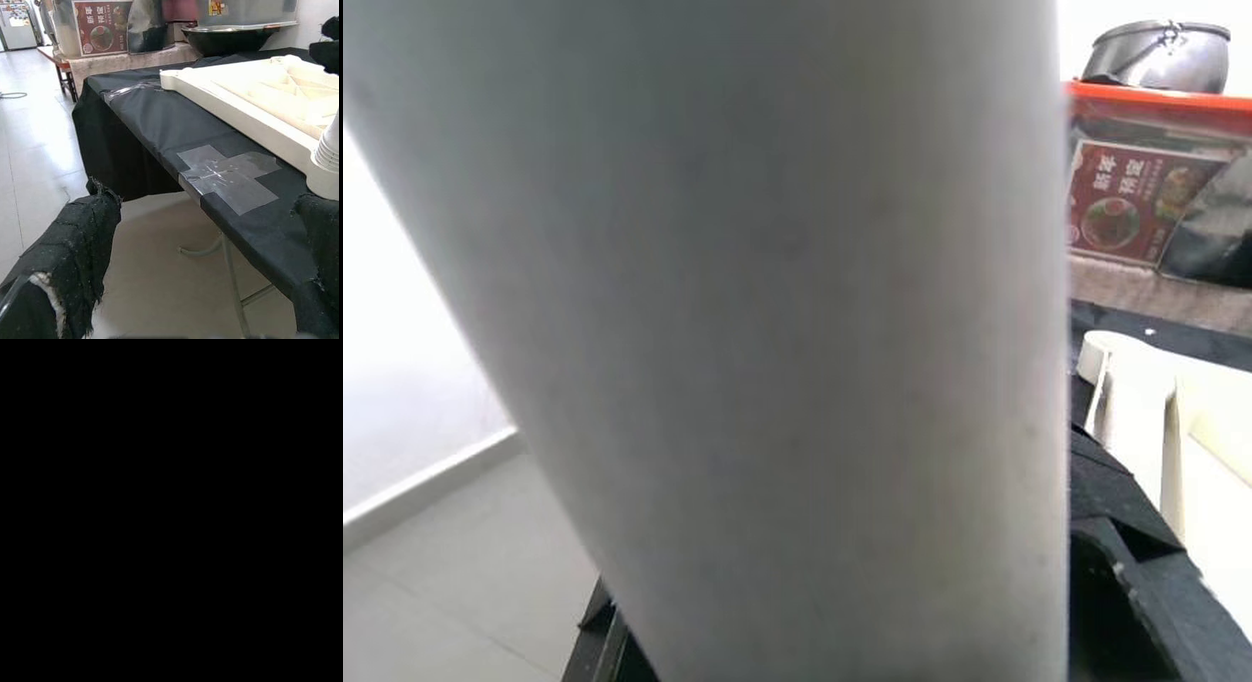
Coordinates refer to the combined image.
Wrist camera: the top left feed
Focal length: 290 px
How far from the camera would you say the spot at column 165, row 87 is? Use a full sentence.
Relative to the camera, the spot at column 165, row 87 sits at a depth of 27.9 in.
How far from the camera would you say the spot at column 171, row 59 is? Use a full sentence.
Relative to the camera, the spot at column 171, row 59 sits at a depth of 51.0 in.
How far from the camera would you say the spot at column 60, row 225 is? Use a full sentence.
Relative to the camera, the spot at column 60, row 225 sits at a depth of 3.1 in.
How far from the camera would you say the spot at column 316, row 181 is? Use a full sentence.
Relative to the camera, the spot at column 316, row 181 sits at a depth of 12.1 in.
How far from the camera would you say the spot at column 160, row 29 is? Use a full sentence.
Relative to the camera, the spot at column 160, row 29 sits at a depth of 50.4 in.
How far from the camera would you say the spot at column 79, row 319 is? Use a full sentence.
Relative to the camera, the spot at column 79, row 319 sits at a depth of 2.9 in.
